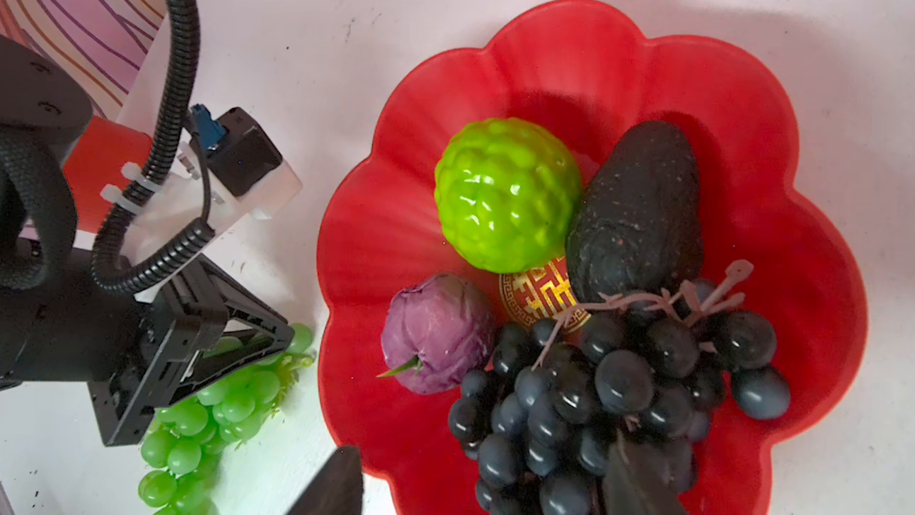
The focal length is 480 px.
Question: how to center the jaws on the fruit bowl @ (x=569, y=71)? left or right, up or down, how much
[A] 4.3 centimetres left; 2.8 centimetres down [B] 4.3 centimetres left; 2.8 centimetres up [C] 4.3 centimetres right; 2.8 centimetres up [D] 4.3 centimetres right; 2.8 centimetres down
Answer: C

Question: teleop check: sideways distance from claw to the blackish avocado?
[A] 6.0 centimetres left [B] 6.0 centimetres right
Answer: B

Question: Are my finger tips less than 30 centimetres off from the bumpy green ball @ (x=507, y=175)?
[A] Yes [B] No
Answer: A

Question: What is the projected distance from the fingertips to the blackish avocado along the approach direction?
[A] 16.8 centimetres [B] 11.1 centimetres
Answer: B

